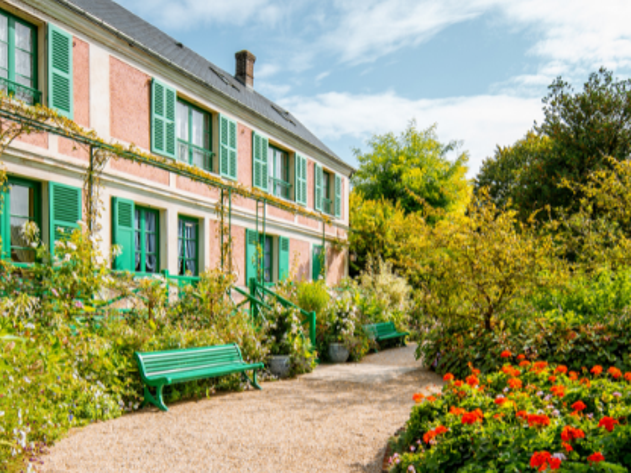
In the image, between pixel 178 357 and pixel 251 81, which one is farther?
pixel 251 81

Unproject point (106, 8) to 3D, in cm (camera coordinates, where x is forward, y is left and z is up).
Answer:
(1097, 390, 428)

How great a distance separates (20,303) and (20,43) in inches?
182

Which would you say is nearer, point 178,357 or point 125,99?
point 178,357

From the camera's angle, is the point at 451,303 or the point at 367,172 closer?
the point at 451,303

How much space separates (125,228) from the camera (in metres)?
9.24

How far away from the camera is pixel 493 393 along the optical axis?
4.10 m

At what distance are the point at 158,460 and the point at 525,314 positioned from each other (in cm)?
516

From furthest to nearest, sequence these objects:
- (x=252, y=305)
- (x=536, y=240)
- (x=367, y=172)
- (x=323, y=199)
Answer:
(x=367, y=172) > (x=323, y=199) > (x=252, y=305) > (x=536, y=240)

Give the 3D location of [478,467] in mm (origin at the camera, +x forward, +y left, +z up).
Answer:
(2606, -743, -1050)

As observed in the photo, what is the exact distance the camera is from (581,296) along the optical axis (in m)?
7.97

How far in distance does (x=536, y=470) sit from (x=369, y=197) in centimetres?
2321

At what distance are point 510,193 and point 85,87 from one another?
13.3 metres

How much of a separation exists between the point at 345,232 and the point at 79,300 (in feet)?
43.0

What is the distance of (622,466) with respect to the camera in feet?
7.64

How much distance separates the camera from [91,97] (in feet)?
29.1

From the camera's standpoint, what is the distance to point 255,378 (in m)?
6.73

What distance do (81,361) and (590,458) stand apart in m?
4.35

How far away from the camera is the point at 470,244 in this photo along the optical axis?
24.1 ft

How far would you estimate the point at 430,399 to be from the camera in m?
3.93

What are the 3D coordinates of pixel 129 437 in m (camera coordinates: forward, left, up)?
(4.59, 1.45, -1.58)

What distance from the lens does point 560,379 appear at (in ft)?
13.3

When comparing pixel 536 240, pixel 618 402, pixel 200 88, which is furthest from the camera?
pixel 200 88
